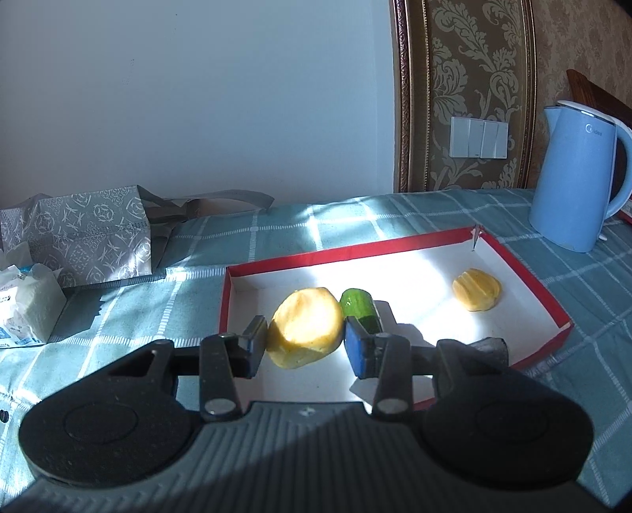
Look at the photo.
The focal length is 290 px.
depth at point (145, 164): 56.5 centimeters
depth at point (341, 92): 54.4 centimeters
depth at point (77, 349): 24.0 centimeters
depth at point (387, 382): 7.1 centimeters
depth at point (375, 54): 50.3 centimeters
depth at point (291, 91): 53.4 centimeters
sensor-to-point (252, 32) distance: 45.8 centimeters
